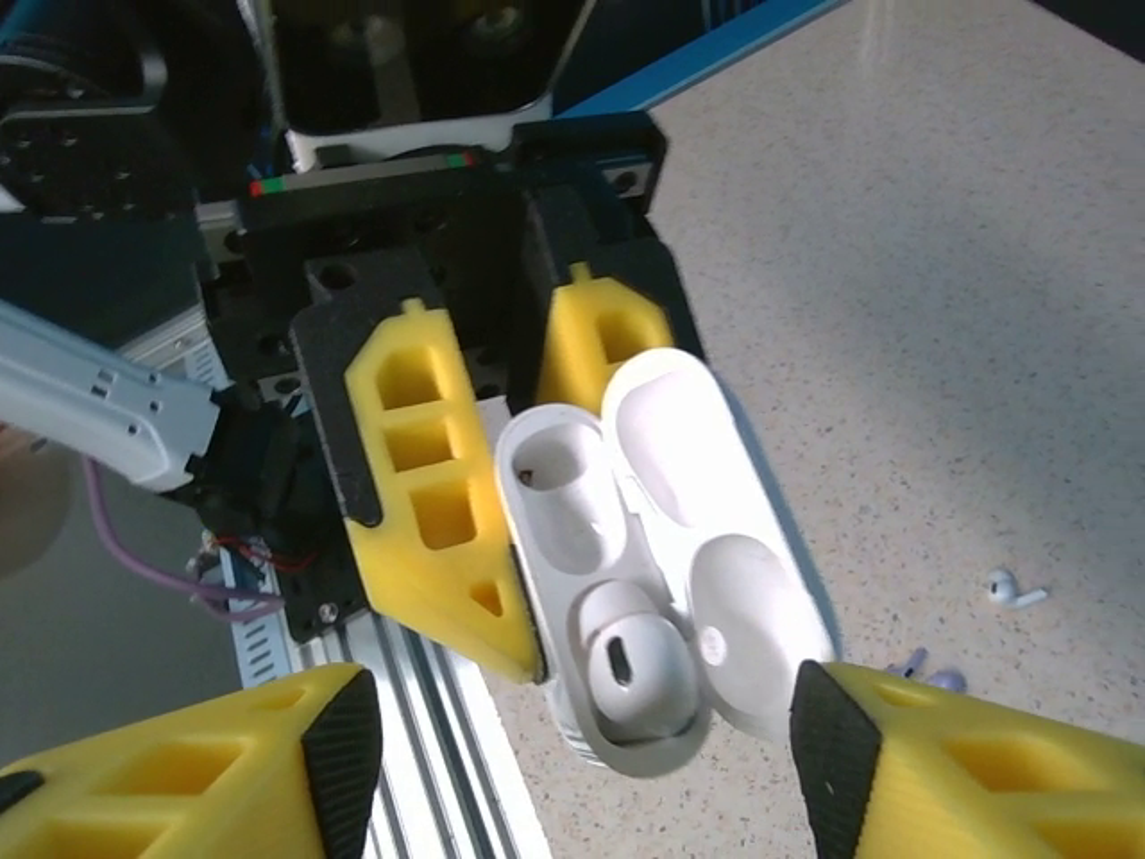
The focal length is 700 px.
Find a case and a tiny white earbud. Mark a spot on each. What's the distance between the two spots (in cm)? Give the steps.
Case: pixel (637, 509), depth ≈ 11.4 cm
Tiny white earbud: pixel (641, 670), depth ≈ 9.9 cm
Difference in the image plane ≈ 2.1 cm
Depth difference = 11.4 - 9.9 = 1.5 cm
Total distance = sqrt(difference in the image plane^2 + depth difference^2) = sqrt(2.1^2 + 1.5^2) = 2.6 cm
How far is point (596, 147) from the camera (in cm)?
15.1
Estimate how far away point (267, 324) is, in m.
0.141
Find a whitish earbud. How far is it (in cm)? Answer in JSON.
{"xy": [1004, 586], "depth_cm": 41.5}
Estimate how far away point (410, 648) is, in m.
0.504
